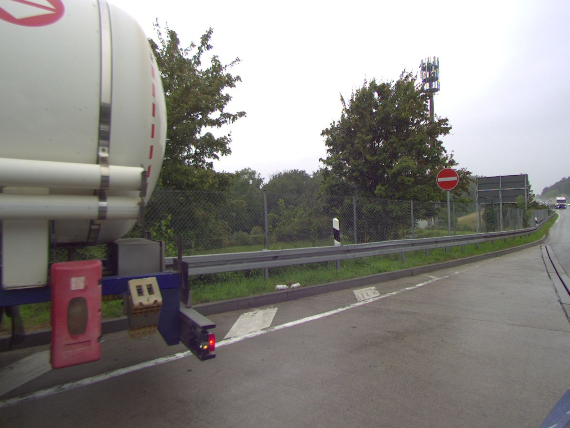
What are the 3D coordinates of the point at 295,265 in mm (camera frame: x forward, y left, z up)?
(8137, -255, -1124)

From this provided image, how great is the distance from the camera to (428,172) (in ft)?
68.8

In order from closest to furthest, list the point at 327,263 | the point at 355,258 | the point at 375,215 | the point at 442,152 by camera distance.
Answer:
the point at 327,263 → the point at 355,258 → the point at 442,152 → the point at 375,215

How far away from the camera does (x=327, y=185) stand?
18837 mm

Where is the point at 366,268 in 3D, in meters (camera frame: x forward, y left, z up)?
(8.69, -1.98, -1.26)

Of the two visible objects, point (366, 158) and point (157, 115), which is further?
point (366, 158)

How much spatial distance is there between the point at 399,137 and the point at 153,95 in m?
17.2

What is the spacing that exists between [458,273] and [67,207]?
29.1ft

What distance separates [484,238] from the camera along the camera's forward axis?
1269 centimetres

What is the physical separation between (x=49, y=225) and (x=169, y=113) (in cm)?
123

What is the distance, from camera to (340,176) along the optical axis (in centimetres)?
1977

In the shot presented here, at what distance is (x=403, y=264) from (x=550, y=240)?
51.4 feet

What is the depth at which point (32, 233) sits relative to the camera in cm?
235

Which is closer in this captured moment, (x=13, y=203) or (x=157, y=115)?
(x=13, y=203)

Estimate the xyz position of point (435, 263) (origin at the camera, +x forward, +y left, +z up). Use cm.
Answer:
(968, -409, -127)

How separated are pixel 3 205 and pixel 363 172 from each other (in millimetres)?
17065

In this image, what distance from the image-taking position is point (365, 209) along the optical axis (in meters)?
17.8

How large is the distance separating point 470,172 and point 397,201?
197 inches

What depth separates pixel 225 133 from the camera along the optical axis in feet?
45.7

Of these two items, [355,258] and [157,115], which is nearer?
[157,115]

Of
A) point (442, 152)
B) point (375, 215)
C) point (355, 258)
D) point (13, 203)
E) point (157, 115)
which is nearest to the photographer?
point (13, 203)

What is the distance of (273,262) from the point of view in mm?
6598

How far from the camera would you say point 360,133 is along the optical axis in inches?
688
